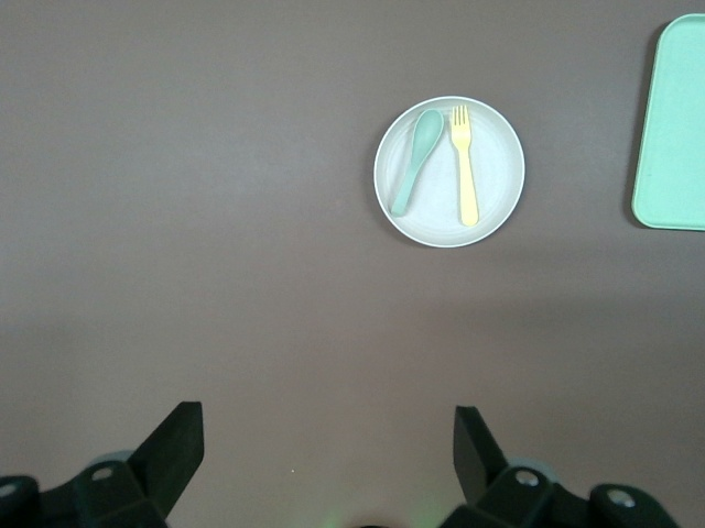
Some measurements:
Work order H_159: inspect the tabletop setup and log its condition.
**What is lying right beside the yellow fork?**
A pale green spoon.

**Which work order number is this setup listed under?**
H_159

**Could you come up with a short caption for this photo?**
A simple table setting waits on a plain surface within reach of dark robot grippers.

**closer one? point [25, 372] / point [657, 504]**
point [657, 504]

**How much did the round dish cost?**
The photo doesn't show what the dish cost, so I can't tell.

**In this picture, how far from the camera is the point @ [672, 131]?**
~0.558 metres

**camera to the plate @ [489, 131] distance pls**
~0.577 metres

